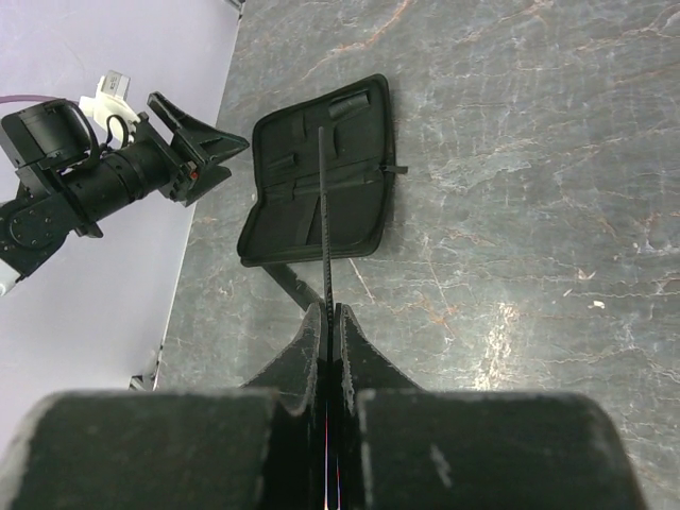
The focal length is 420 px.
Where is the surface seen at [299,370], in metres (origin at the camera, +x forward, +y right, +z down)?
(0.088, -0.008, 0.024)

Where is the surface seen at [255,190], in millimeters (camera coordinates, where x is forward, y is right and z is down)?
(607, -120, -95)

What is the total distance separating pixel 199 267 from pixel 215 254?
0.046m

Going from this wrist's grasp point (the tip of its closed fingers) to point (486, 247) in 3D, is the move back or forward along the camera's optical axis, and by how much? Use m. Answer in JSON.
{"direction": "forward", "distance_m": 0.233}

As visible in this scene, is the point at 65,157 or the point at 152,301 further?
the point at 152,301

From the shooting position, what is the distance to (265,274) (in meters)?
0.572

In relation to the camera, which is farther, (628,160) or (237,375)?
(237,375)

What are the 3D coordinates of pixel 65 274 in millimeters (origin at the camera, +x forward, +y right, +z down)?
(653, -432, 30)

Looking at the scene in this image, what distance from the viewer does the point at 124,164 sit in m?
0.425

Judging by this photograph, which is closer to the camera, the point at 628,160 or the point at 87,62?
the point at 628,160

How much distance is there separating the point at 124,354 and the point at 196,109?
1.521 ft

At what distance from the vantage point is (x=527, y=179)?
0.366 meters

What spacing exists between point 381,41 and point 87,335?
0.651 metres

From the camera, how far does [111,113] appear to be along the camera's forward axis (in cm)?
47.0

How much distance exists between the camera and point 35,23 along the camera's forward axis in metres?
0.556

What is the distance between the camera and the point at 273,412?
0.036 metres

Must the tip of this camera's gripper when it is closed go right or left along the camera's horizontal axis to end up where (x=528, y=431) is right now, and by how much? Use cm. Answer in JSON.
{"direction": "right", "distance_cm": 1.7}

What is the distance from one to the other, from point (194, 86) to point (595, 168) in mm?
657

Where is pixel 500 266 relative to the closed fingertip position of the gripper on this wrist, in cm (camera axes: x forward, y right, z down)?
(22.2, 14.8, -1.2)

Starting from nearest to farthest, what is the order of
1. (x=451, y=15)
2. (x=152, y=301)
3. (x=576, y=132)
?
(x=576, y=132), (x=451, y=15), (x=152, y=301)

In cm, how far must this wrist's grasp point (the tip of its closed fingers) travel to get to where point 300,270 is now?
38.3

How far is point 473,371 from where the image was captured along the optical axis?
0.376 m

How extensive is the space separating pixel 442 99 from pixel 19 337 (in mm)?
687

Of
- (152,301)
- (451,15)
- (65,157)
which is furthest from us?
(152,301)

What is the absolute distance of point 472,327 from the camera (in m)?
0.381

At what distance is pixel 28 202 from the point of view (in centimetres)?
37.2

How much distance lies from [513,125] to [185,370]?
58.2cm
